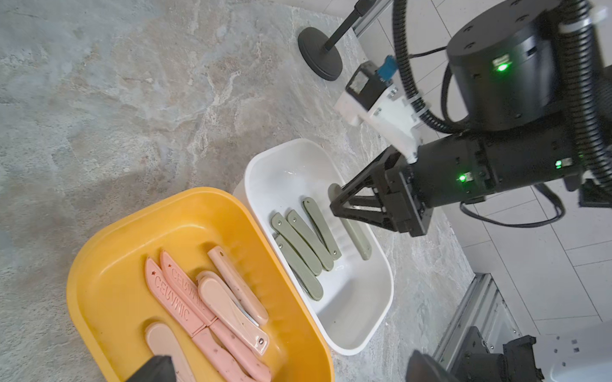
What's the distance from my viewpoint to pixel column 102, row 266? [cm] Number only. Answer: 24.4
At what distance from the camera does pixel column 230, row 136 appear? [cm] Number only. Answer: 38.9
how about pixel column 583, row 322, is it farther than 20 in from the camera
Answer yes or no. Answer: yes
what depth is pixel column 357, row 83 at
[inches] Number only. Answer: 10.1
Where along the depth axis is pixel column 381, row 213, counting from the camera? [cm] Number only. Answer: 28.4
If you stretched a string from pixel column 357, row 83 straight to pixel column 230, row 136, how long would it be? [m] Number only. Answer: 0.201
